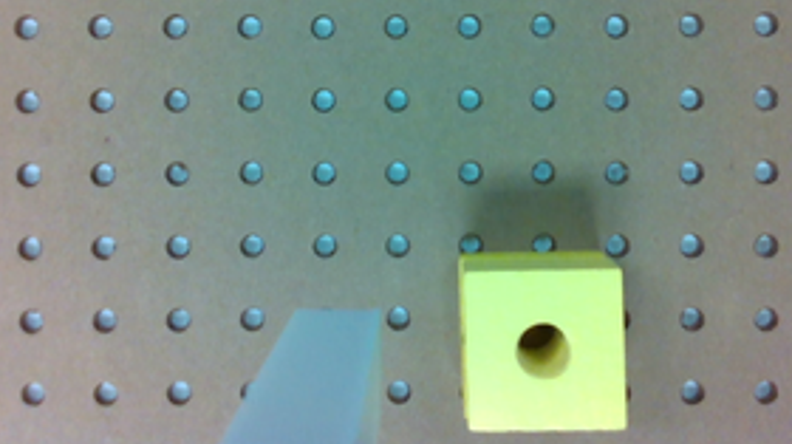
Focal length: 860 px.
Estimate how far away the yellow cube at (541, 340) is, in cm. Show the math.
True size ≈ 5.0 cm
Endpoints: (463, 342), (624, 339)
Size in pixels = sqrt((624 - 463)^2 + (342 - 339)^2) = 161 px
Depth = focal length * true size / size in pixels = 860 * 5.0 / 161 = 26.7 cm
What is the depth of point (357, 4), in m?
0.298
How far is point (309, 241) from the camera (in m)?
0.299
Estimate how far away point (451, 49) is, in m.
0.298
